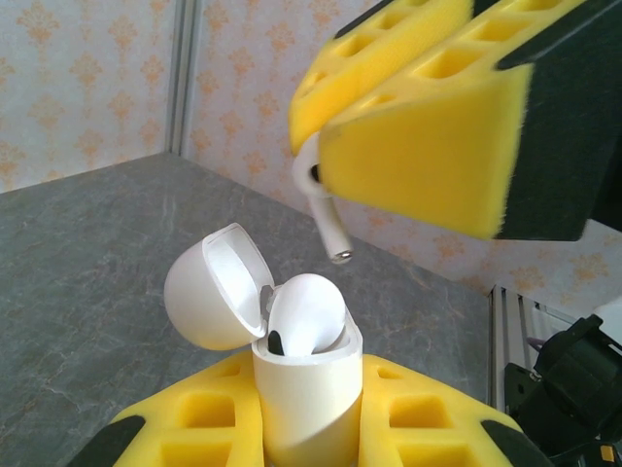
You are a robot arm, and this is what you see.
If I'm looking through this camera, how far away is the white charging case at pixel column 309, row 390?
64 mm
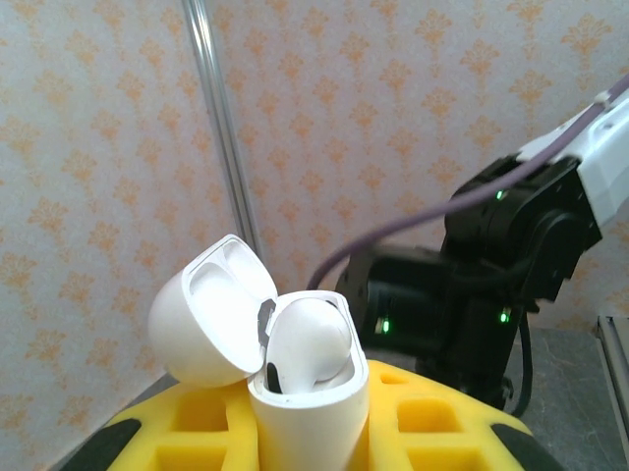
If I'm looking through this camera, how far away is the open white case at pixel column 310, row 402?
58 mm
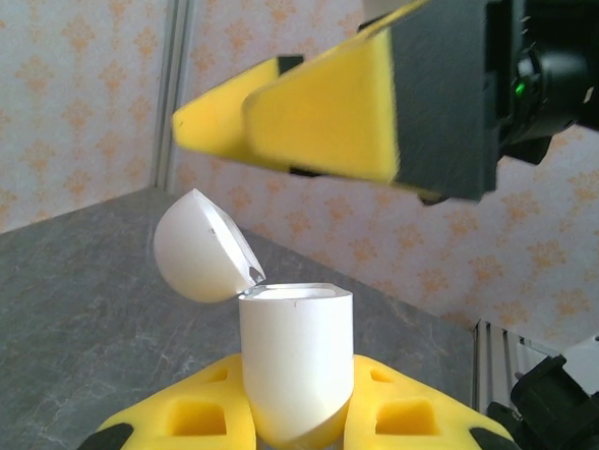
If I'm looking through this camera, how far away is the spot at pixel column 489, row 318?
723 mm
